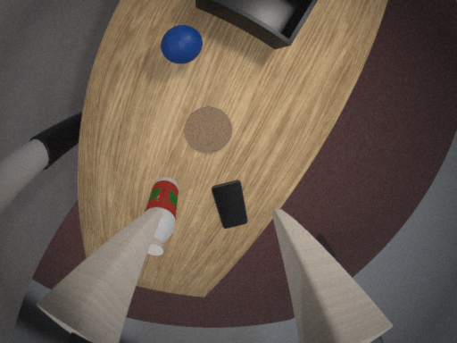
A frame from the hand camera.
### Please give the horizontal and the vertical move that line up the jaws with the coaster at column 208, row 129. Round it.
You'd go 3 centimetres to the left and 2 centimetres up.

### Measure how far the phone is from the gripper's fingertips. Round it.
I'd put it at 31 centimetres.

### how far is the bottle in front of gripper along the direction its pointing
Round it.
Roughly 16 centimetres ahead of the tips.

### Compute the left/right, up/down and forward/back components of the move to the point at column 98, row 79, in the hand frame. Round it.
It needs 24 centimetres to the left, 14 centimetres up and 19 centimetres forward.

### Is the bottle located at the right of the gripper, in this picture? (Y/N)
N.

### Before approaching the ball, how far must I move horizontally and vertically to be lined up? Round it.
Move 6 centimetres to the left and 16 centimetres up to align with the ball.

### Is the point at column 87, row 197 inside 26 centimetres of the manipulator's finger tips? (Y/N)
N.

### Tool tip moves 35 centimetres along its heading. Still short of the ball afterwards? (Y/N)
N.

